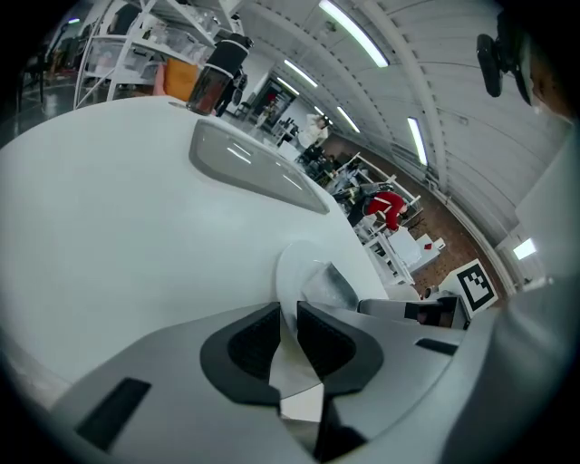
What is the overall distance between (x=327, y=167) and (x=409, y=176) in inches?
99.90

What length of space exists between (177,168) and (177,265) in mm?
125

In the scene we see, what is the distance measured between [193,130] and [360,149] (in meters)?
5.937

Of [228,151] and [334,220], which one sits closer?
[228,151]

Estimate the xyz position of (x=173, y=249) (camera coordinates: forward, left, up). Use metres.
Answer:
(0.085, 0.086, -0.013)

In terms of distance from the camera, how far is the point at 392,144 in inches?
124.14

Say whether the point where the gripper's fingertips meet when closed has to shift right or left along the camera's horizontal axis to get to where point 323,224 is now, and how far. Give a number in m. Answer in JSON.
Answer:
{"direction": "right", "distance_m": 0.077}

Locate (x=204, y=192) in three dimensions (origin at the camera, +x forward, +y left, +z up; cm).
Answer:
(13.9, 9.6, 4.5)

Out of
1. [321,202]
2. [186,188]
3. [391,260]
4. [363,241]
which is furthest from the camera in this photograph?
[363,241]

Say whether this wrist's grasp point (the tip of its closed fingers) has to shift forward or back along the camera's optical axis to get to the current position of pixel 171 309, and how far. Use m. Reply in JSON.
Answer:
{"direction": "back", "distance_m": 0.048}

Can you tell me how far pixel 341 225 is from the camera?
0.432 m

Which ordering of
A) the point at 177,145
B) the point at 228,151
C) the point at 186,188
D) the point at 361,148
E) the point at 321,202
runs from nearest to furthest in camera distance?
the point at 186,188, the point at 177,145, the point at 228,151, the point at 321,202, the point at 361,148

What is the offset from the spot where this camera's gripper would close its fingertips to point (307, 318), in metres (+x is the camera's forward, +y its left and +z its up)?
(-0.025, -0.005, -0.007)

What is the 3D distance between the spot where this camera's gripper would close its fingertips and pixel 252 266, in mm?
49

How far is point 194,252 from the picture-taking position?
95mm

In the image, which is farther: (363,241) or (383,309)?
(363,241)

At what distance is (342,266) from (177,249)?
25.3cm

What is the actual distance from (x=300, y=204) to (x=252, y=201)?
5.09 inches

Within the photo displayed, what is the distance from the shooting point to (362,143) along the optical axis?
4378 millimetres

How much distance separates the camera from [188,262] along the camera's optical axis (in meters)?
0.088

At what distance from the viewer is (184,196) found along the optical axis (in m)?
0.117

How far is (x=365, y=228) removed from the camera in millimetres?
3002

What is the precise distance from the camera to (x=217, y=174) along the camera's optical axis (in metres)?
0.161

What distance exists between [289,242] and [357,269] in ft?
0.677

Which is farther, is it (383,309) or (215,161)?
(215,161)

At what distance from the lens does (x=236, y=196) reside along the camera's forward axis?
0.172 meters

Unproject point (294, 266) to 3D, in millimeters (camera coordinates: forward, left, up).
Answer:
(155, -7, -40)
